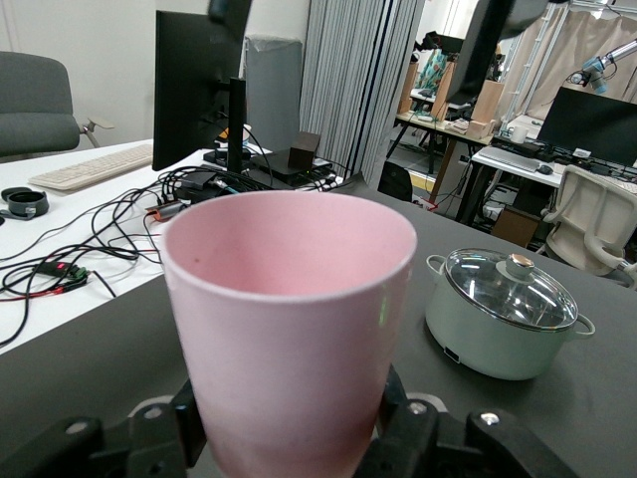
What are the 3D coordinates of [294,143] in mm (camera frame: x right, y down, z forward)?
(-92, -332, 1289)

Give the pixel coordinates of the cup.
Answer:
[290,319]

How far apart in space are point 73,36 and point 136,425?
2513mm

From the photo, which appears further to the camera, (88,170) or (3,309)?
(88,170)

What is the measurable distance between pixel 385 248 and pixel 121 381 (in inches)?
22.18

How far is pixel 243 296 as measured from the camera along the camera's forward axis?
0.255 ft

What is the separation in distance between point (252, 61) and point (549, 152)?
5.960 ft

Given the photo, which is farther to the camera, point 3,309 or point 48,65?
point 48,65

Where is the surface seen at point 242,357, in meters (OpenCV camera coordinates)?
(-0.018, 0.025, 0.085)

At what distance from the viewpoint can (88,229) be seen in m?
0.864

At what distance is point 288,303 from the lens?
77 mm

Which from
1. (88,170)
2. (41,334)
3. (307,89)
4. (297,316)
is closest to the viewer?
(297,316)

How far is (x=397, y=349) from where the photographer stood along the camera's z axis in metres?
0.707

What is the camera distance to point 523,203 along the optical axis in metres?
2.824

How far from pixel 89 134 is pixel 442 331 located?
1933 mm

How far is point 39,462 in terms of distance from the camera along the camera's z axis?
9.4 cm

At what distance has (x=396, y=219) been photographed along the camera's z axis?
118 mm

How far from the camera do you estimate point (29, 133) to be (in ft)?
5.590
